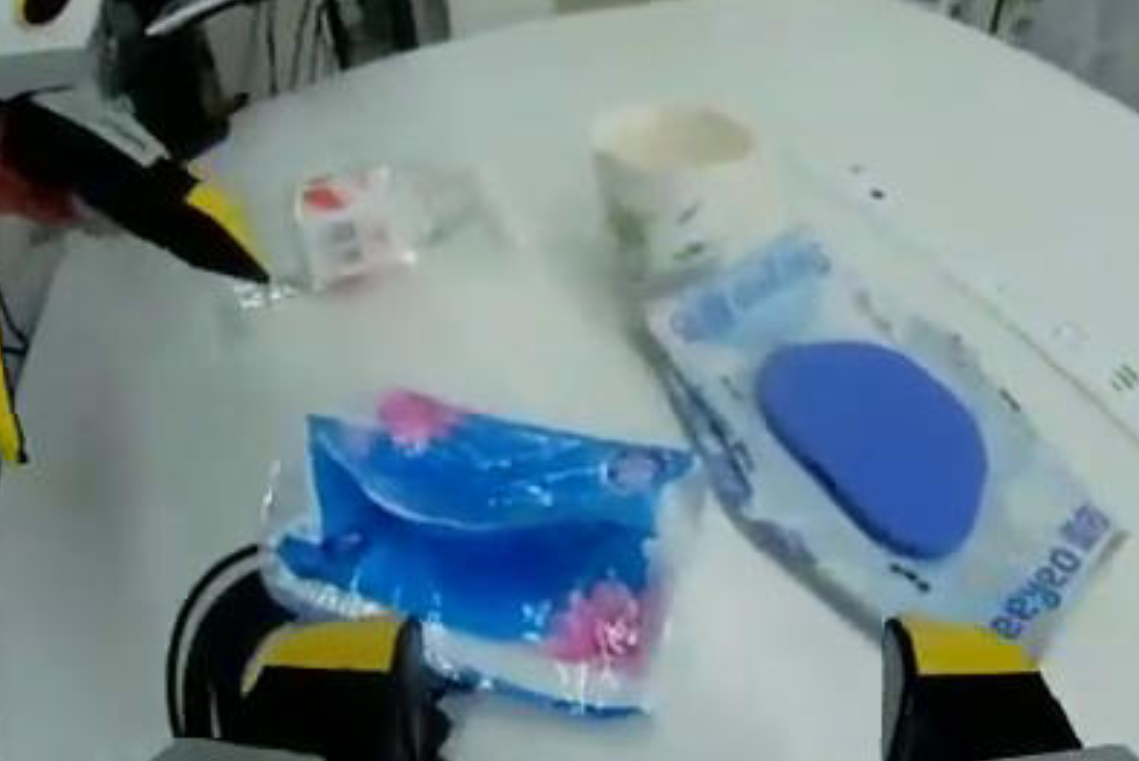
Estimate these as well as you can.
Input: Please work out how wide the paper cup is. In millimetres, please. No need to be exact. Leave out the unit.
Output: 72
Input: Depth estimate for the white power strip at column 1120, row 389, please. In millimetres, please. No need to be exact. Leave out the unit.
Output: 251
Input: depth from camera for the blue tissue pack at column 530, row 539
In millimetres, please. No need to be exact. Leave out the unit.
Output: 179
